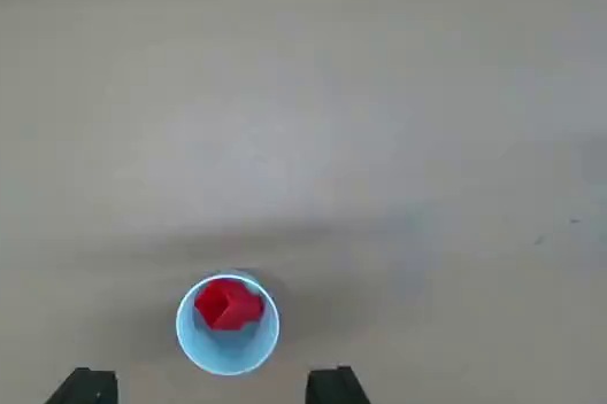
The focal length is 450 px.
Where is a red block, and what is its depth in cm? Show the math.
Location: (225, 304)
Opposite edges: (228, 279), (228, 329)
Size in the image = 329 - 279 = 50 px
True size ≈ 4.1 cm
Depth = focal length * true size / size in the image = 450 * 4.1 / 50 = 36.9 cm
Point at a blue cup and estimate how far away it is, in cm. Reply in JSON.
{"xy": [221, 352], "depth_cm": 36.1}
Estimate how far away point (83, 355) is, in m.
0.418
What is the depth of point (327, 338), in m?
0.414
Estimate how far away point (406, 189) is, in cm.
40.1
